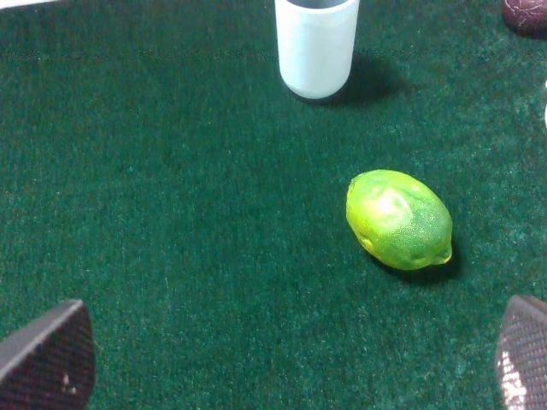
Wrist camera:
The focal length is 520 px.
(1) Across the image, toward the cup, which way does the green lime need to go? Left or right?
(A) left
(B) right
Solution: A
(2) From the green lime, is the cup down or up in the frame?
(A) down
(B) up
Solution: B
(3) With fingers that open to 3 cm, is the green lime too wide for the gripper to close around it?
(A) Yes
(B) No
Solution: A
